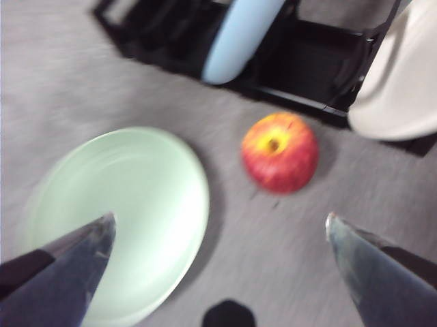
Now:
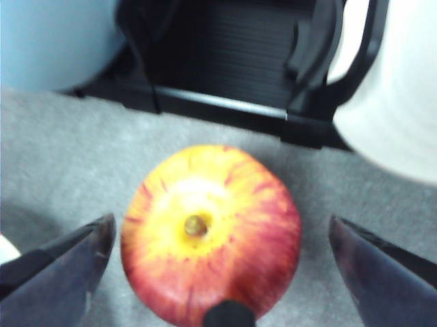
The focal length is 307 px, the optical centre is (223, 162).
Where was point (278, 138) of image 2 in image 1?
[320, 120]
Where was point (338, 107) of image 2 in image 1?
[350, 105]
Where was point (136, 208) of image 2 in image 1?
[250, 134]
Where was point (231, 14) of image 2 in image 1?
[306, 48]
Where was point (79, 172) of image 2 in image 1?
[213, 125]
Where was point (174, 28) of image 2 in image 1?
[272, 55]
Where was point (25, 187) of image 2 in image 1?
[186, 129]
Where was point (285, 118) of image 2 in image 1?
[323, 108]
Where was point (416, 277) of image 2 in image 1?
on the gripper
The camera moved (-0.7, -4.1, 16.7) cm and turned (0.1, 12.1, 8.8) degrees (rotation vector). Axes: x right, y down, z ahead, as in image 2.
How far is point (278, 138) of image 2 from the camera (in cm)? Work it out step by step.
Match in image 1: (320, 120)
Lens distortion: small
Corrected for the turn = (320, 120) rotated by (-0.1, -12.1, -8.8) degrees = (245, 113)
Shift in x = 245 - 278 = -33 px
Pixels from centre = 245 - 223 = 22 px
Depth = (focal length * move right - pixels from centre * move ahead) / shift = (307 * (-0.7) - 22 * 16.7) / (-33) = (-214.9 - 367.4) / (-33) = -582.3 / (-33) = 17.6 cm
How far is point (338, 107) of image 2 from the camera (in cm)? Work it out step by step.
Match in image 1: (350, 105)
Lens distortion: small
Corrected for the turn = (350, 105) rotated by (-0.1, -12.1, -8.8) degrees = (270, 96)
Shift in x = 270 - 338 = -68 px
Pixels from centre = 270 - 223 = 47 px
Depth = (focal length * move right - pixels from centre * move ahead) / shift = (307 * (-0.7) - 47 * 16.7) / (-68) = (-214.9 - 784.9) / (-68) = -999.8 / (-68) = 14.7 cm
